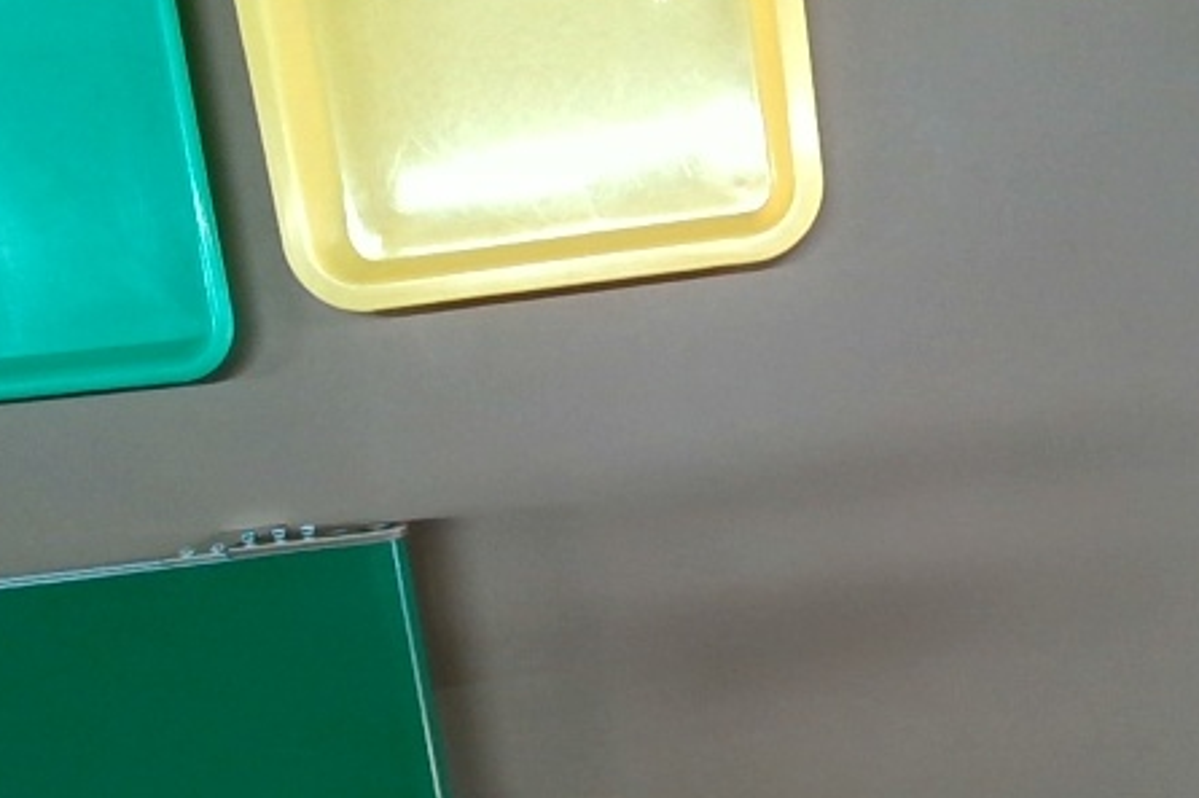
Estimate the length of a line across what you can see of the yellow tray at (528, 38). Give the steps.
Real size ≈ 26.2 cm
Opposite edges: (255, 74), (803, 15)
Apparent size = √((803 - 255)² + (74 - 15)²) = 551 px
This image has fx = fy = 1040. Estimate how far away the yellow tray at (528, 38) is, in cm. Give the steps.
Distance = focal length × real size / apparent size = 1040 × 26.2 / 551 = 49.5 cm
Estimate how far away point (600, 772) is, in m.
0.579
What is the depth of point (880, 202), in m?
0.527
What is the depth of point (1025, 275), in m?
0.533
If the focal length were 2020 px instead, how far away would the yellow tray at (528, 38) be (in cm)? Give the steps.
Distance = focal length × real size / apparent size = 2020 × 26.2 / 551 = 96.1 cm
